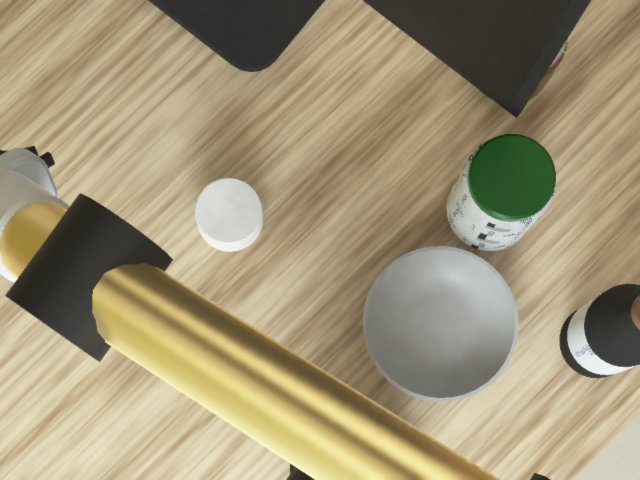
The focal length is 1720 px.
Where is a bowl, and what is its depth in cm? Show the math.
Location: (440, 323)
Endpoints: (363, 324), (518, 324)
Size in the image = 518 − 363 = 155 px
Physical size ≈ 12.4 cm
Depth = focal length × physical size ÷ size in the image = 1720 × 12.4 ÷ 155 = 137.6 cm
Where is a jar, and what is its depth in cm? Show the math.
Location: (501, 192)
Endpoints: (462, 169), (540, 216)
Size in the image = √((540 − 462)² + (216 − 169)²) = 91 px
Physical size ≈ 6.8 cm
Depth = focal length × physical size ÷ size in the image = 1720 × 6.8 ÷ 91 = 128.5 cm
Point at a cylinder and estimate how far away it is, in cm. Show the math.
Location: (229, 214)
Endpoints: (229, 177), (229, 250)
Size in the image = 250 − 177 = 73 px
Physical size ≈ 5.9 cm
Depth = focal length × physical size ÷ size in the image = 1720 × 5.9 ÷ 73 = 139.0 cm
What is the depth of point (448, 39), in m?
1.250
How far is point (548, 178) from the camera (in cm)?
126.4
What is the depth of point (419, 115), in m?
1.423
